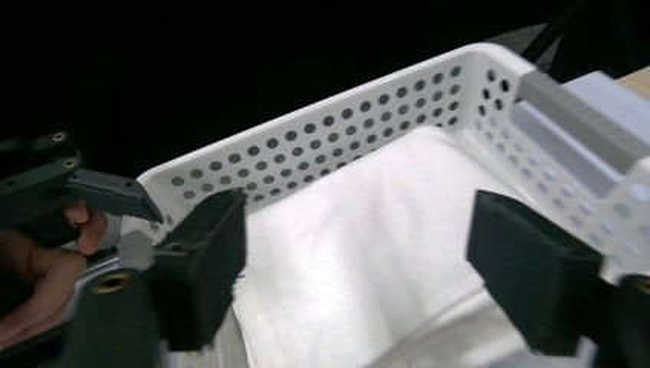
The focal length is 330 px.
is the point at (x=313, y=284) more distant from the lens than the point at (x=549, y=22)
No
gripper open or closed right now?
Open.
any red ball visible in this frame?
No, no red ball.
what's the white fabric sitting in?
It's in a white plastic basket with round holes in its sides.
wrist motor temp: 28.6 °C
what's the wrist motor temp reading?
The wrist motor temp is 28.6 °C.
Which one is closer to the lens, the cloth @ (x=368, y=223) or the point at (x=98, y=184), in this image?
The point at (x=98, y=184)
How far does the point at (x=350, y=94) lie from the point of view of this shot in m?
0.230m
